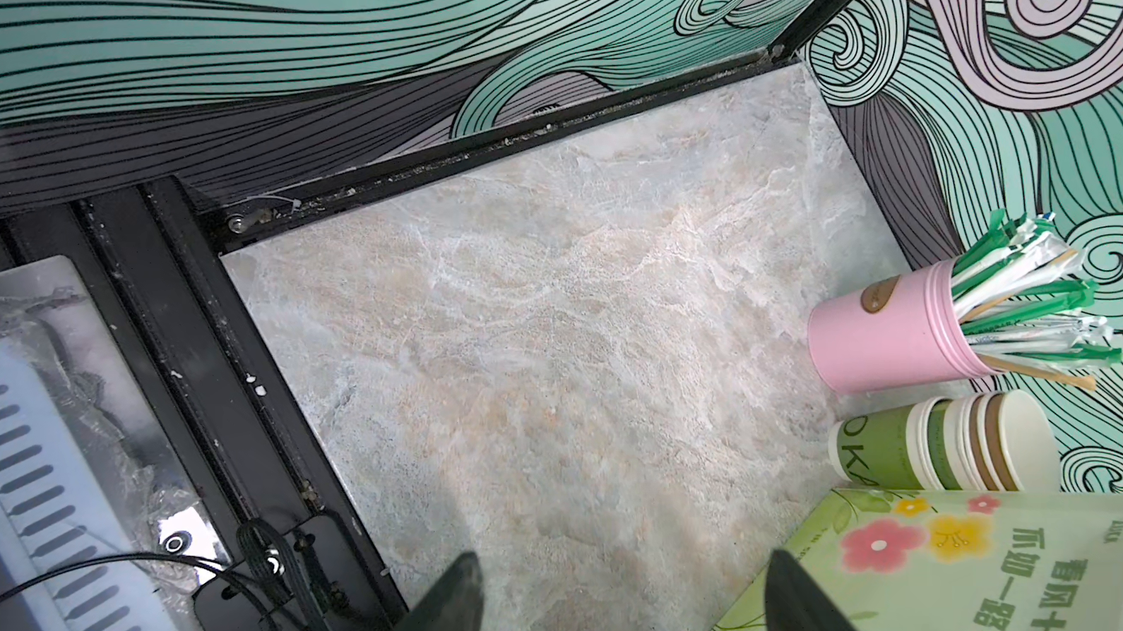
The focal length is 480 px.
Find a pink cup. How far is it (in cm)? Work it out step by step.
Location: (886, 337)
Edge pixels: (815, 367), (957, 321)
Span in pixels = √((957 − 815)² + (367 − 321)²) = 149 px
True span ≈ 14.8 cm
Depth = focal length × true span ÷ span in pixels = 480 × 14.8 ÷ 149 = 47.7 cm
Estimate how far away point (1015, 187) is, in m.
0.60
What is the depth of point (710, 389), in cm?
46.0
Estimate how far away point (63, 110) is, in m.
0.23
